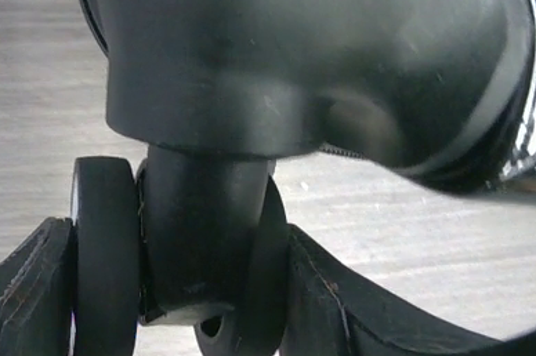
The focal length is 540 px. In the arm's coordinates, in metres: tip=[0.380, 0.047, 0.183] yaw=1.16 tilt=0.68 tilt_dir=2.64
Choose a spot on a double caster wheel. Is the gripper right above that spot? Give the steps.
Double caster wheel: at (174, 269)
Going straight down, the gripper lands at: (175, 230)
Offset right in the picture ≈ -0.003 m
Offset up in the picture ≈ 0.003 m
Picture right, in the arm's axes = (cos(yaw), sin(yaw)) = (cos(1.16), sin(1.16)) = (0.399, 0.917)
Picture up, in the arm's axes = (-sin(yaw), cos(yaw)) = (-0.917, 0.399)
Move = offset right · picture right + offset up · picture up = -0.003 · (0.399, 0.917) + 0.003 · (-0.917, 0.399) = (-0.004, -0.002) m
Goal = tip + move = (0.380, 0.047) + (-0.004, -0.002) = (0.376, 0.045) m
Length of the move = √((-0.004)² + (-0.002)²) = 0.004 m
Lined up (within 0.02 m)? 0.004 < 0.02, so yes
